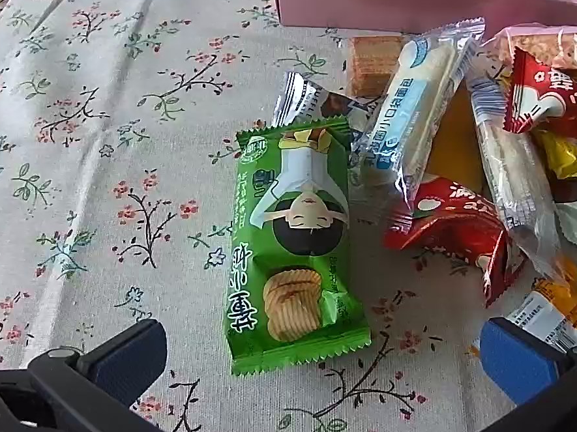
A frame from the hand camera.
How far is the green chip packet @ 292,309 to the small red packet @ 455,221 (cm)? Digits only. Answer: 8.1
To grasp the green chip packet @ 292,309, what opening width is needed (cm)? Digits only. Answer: 4.8
